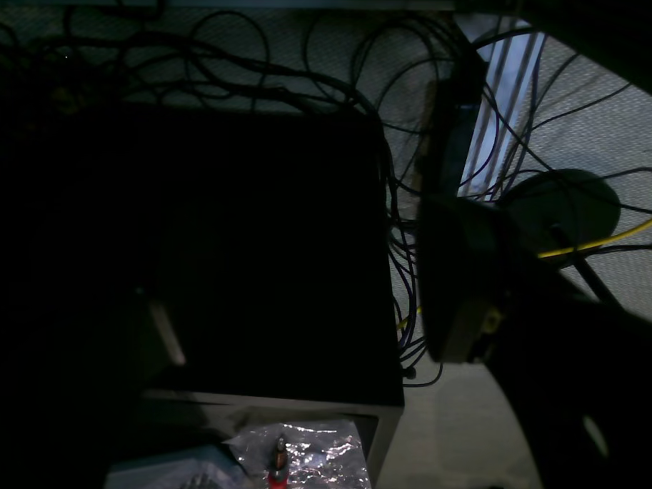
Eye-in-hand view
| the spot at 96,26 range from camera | 0.560 meters |
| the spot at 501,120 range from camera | 0.548 meters |
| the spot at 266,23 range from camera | 0.536 meters |
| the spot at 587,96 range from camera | 0.539 meters |
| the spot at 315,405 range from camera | 0.248 meters |
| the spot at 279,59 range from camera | 0.563 meters |
